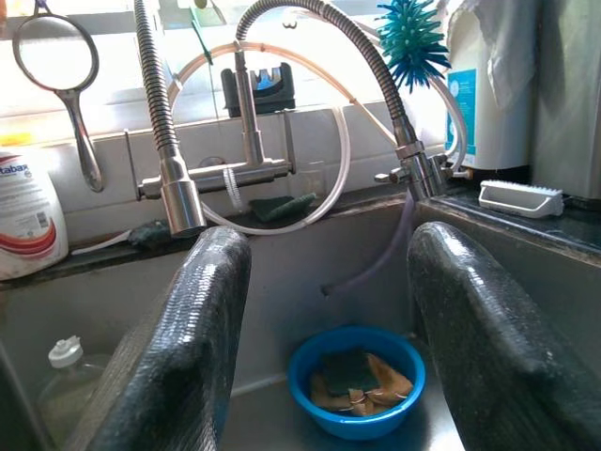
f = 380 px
Relative to the camera, the point at (107, 329) sits at a depth of 42.0 centimeters.
Of the point at (406, 333) and the point at (65, 225), the lower depth value goes to the point at (65, 225).
The camera is separated from the point at (464, 317) by 6.9 centimeters.
Comparing how far the point at (526, 79) and the point at (396, 21) are from the camera, the nearer is the point at (396, 21).
The depth of the point at (355, 96) is 43.0 centimeters.
The estimated distance from the point at (396, 21) to the point at (526, 79) is 16.9 centimeters.
